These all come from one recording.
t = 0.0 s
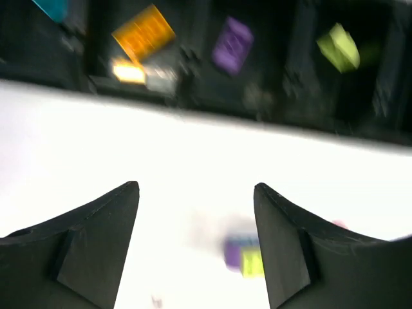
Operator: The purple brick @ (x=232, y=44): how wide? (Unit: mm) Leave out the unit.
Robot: 46
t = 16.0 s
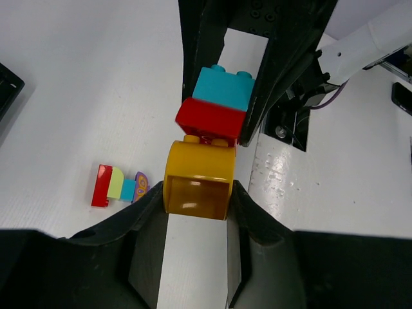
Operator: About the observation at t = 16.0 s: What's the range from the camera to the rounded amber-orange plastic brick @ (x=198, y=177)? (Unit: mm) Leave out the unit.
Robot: 113
